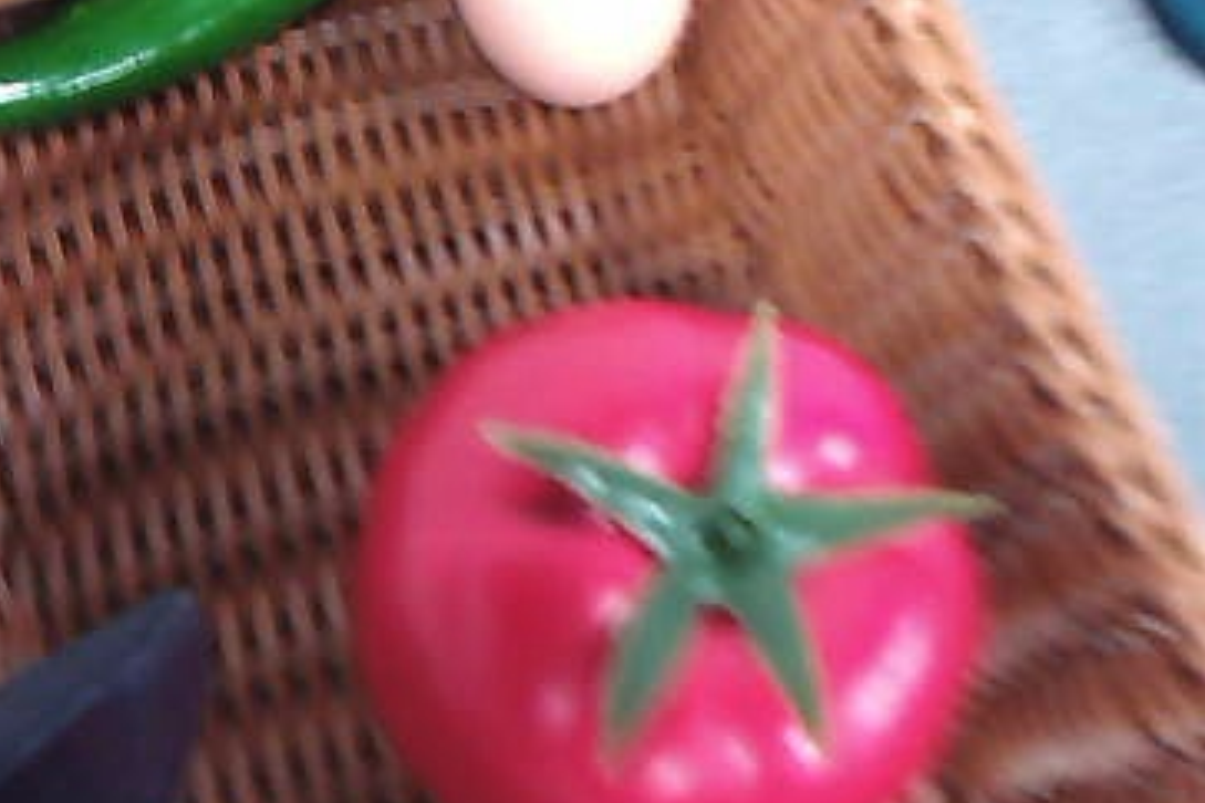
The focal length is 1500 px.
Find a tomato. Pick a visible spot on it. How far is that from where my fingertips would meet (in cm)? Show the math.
Where the fingertips would meet: pixel (767, 622), depth ≈ 12.3 cm
Tomato: pixel (658, 688), depth ≈ 17.1 cm
Forward = object depth − fingertip depth = 17.1 − 12.3 = 4.8 cm
Right of the fingertips ≈ -1.2 cm
Down from the fingertips ≈ 1.9 cm
Distance = √(forward² + right² + down²) = √(4.8² + (-1.2)² + 1.9²) = 5.3 cm
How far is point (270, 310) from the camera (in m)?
0.263
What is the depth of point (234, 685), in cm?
23.8
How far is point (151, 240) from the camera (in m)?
0.263
